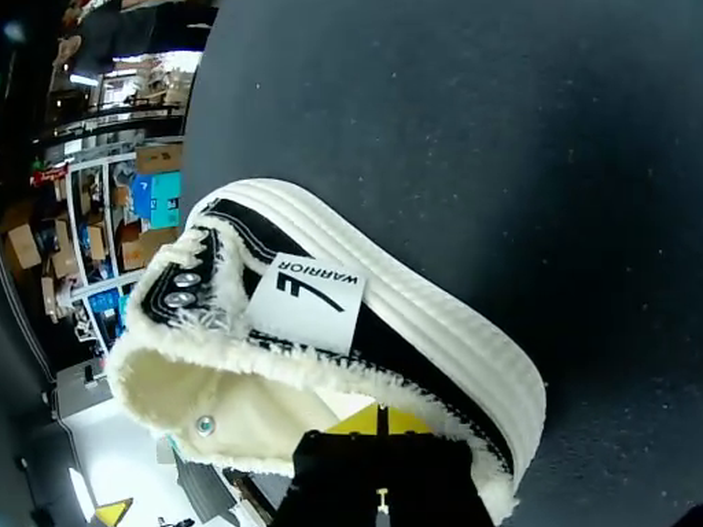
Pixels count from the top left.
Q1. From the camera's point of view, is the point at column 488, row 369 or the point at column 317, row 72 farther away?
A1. point at column 317, row 72

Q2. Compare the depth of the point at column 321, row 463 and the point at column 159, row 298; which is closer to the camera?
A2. point at column 321, row 463

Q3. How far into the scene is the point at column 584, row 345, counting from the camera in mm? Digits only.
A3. 73

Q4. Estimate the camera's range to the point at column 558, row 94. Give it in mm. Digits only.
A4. 65

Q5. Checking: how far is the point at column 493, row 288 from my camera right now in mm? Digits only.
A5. 98

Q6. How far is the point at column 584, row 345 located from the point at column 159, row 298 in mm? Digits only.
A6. 149

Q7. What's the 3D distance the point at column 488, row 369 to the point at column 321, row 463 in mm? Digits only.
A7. 54

